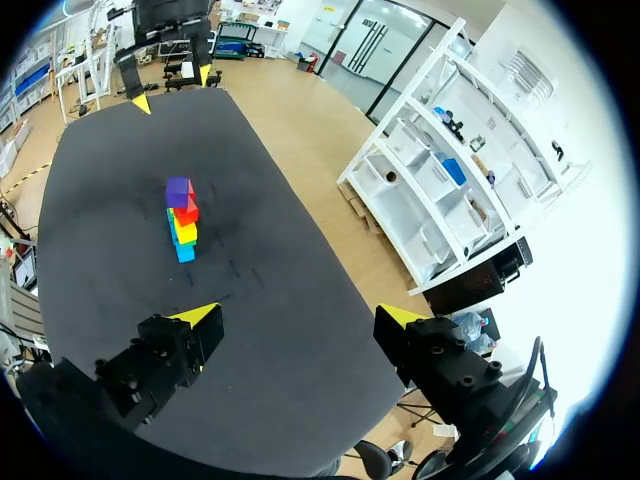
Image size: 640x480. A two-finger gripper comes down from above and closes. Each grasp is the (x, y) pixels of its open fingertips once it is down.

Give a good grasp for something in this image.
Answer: [[162, 212], [202, 202]]

